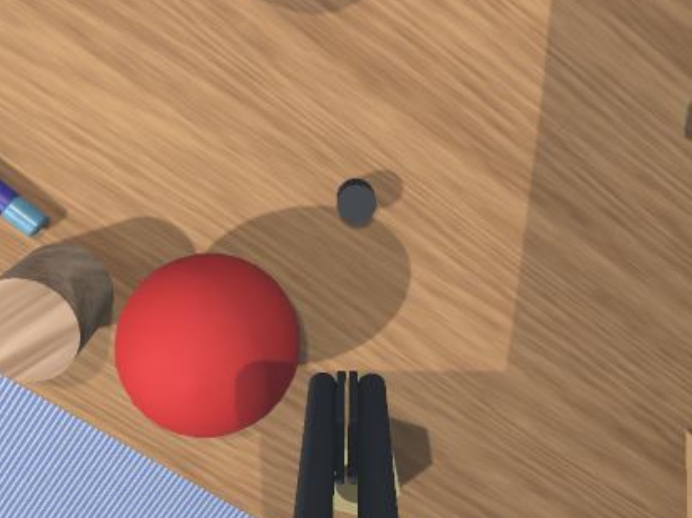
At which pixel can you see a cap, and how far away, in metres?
[355,201], 0.265 metres

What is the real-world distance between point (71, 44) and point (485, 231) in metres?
0.17

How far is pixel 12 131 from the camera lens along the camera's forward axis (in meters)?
0.27

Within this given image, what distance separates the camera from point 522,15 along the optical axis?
10.08 inches

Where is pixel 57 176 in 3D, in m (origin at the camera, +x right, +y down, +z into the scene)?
(-0.112, -0.032, 0.271)

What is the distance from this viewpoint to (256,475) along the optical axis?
31.6 cm

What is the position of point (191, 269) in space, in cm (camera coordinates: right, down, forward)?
(-5.3, 0.4, 24.0)

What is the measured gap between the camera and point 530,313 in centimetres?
29.4

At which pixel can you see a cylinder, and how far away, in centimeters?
(39,313), 24.6 centimeters

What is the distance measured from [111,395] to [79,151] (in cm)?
10.5

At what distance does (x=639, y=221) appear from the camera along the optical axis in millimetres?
282

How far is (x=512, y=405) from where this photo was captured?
0.31 metres

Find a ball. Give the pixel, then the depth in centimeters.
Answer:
(206, 345), 22.6 centimeters

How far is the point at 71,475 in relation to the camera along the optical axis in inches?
54.74

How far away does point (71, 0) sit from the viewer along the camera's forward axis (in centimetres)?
25.1
